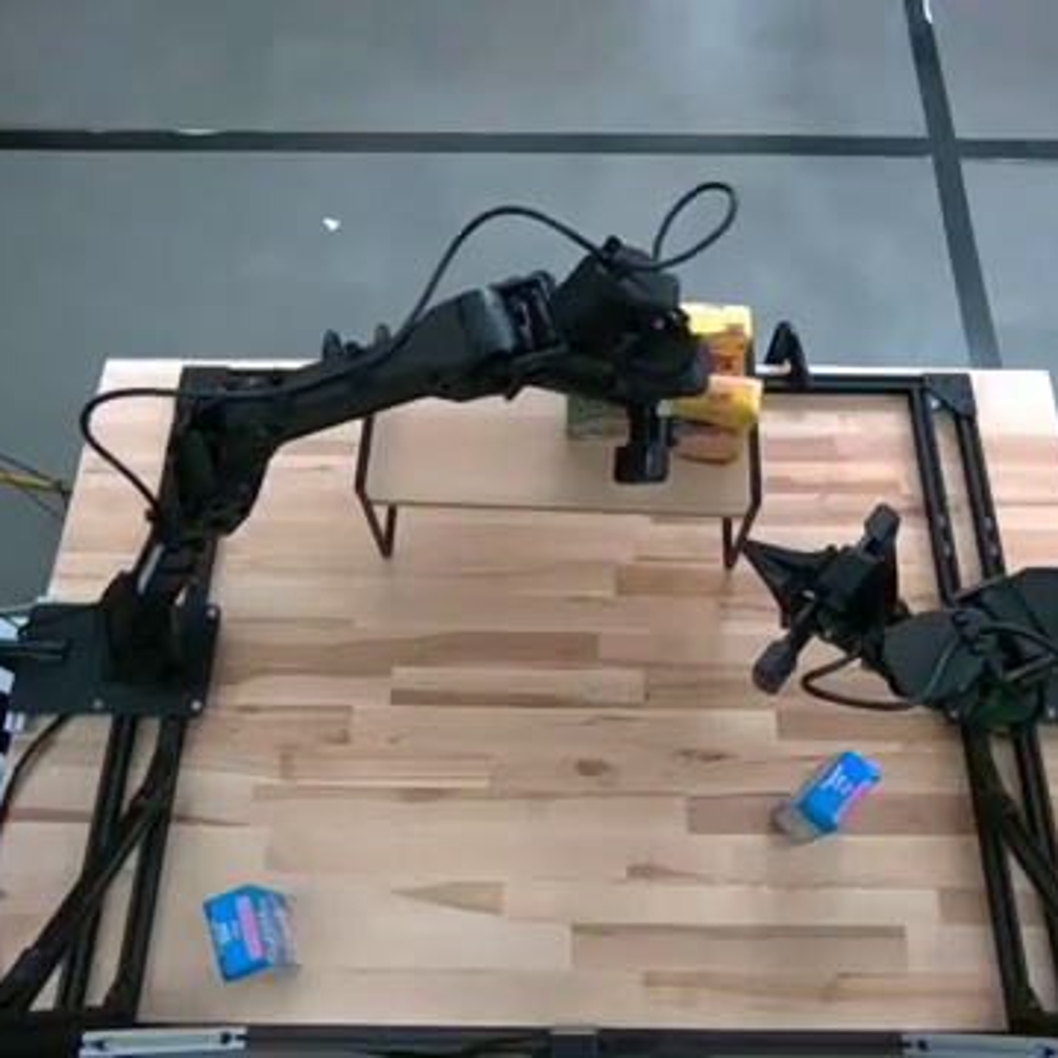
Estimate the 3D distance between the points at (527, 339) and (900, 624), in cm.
36.9
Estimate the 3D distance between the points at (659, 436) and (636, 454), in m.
0.027
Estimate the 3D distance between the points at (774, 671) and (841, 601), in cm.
8.1
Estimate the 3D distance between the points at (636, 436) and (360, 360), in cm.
24.5
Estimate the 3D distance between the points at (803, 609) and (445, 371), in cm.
35.0
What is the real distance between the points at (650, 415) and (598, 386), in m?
0.065
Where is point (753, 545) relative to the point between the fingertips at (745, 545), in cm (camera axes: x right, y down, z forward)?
0.6, 0.0, -0.9
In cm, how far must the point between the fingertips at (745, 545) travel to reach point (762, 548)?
1.8
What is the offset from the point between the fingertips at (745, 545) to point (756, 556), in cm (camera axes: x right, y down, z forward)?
0.7, 1.0, -1.5
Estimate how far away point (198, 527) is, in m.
0.739
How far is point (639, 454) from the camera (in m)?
0.790
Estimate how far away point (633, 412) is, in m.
0.810
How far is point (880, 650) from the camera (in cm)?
72.9
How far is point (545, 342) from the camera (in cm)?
69.4
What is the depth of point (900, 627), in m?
0.735
